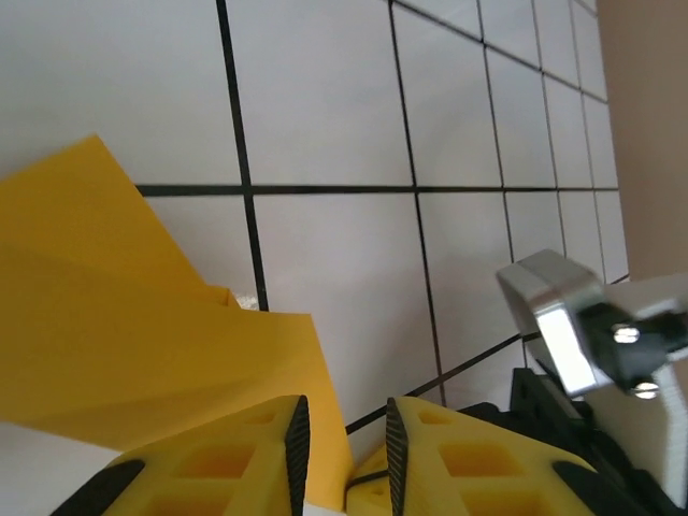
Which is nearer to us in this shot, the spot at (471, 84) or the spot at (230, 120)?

That's the spot at (230, 120).

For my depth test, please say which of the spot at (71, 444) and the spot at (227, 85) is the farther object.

The spot at (227, 85) is deeper.

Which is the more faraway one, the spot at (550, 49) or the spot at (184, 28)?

It's the spot at (550, 49).

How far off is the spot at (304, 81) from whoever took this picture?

Roughly 17.5 centimeters from the viewpoint.

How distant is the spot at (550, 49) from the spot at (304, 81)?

Close to 30.6 centimeters.

